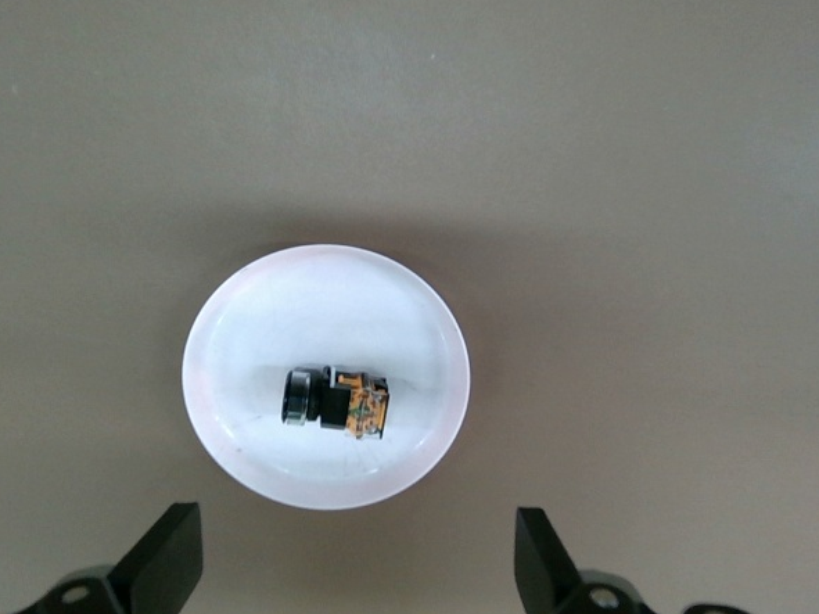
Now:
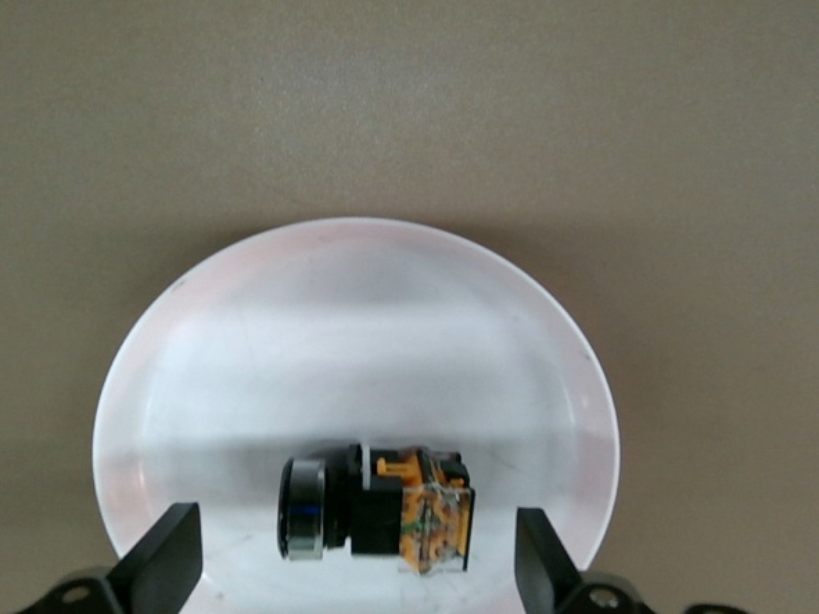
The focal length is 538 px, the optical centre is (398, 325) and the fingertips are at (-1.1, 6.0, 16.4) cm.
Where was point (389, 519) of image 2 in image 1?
[342, 405]
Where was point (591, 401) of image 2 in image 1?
[458, 355]
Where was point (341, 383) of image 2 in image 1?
[322, 332]
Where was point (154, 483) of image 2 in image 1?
[211, 380]
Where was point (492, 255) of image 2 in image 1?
[413, 274]
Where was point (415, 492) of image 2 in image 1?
[357, 392]
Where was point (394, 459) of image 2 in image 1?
[348, 376]
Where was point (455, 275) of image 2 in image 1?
[392, 278]
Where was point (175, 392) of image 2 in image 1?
[228, 329]
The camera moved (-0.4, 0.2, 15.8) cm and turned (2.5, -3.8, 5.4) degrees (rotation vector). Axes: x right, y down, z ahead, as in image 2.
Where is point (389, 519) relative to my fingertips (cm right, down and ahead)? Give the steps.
Same point in image 1: (342, 405)
Lens distortion: small
Corrected for the turn = (342, 405) rotated by (-2.5, 3.8, -5.4) degrees = (386, 432)
Disparity in y = 432 − 519 = -87 px
Pixels from centre = 432 − 325 = 107 px
Depth = (focal length × move down − pixels from centre × move ahead) ÷ disparity = (538 × 0.2 − 107 × 15.8) ÷ (-87) = (107.6 − 1690.6) ÷ (-87) = -1583 ÷ (-87) = 18.2 cm
Right of the camera = (x − centre x) × depth ÷ focal length = (389 − 398) × 18.2 ÷ 538 = -0.3 cm
Down from the camera = (y − centre y) × depth ÷ focal length = (519 − 325) × 18.2 ÷ 538 = 6.6 cm
From the fingertips = (right, down, depth) − fingertips = (-0.3, 6.6, 18.2) − (-1.1, 6.0, 16.4) = (0.8, 0.6, 1.8) cm
Between the fingers? no
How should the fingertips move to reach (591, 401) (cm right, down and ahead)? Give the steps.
Same point in image 1: (458, 355)
Lens distortion: small
Corrected for the turn = (458, 355) rotated by (-2.5, 3.8, -5.4) degrees = (498, 371)
Disparity in x = 498 − 591 = -93 px
Pixels from centre = 498 − 398 = 100 px
Depth = (focal length × move right − pixels from centre × move ahead) ÷ disparity = (538 × (-0.4) − 100 × 15.8) ÷ (-93) = (-215.2 − 1580) ÷ (-93) = -1795.2 ÷ (-93) = 19.3 cm
Right of the camera = (x − centre x) × depth ÷ focal length = (591 − 398) × 19.3 ÷ 538 = 6.9 cm
Down from the camera = (y − centre y) × depth ÷ focal length = (401 − 325) × 19.3 ÷ 538 = 2.7 cm
From the fingertips = (right, down, depth) − fingertips = (6.9, 2.7, 19.3) − (-1.1, 6.0, 16.4) = (8.0, -3.3, 2.9) cm
Between the fingers? no
